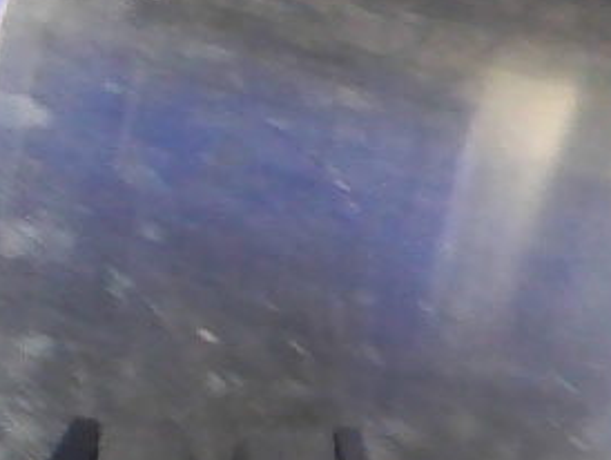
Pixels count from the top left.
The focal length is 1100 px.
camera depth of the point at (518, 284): 40 centimetres
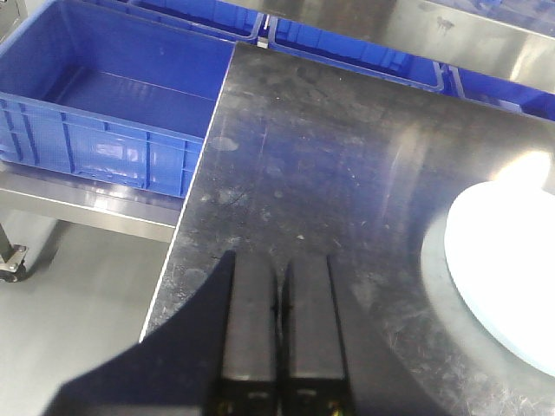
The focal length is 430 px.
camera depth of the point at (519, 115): 52 centimetres
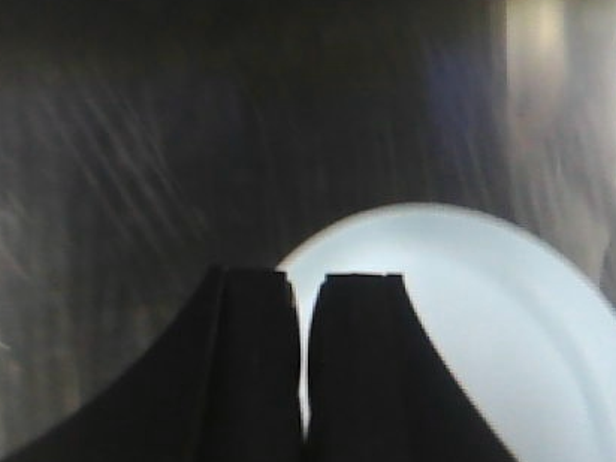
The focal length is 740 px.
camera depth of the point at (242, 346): 10 centimetres
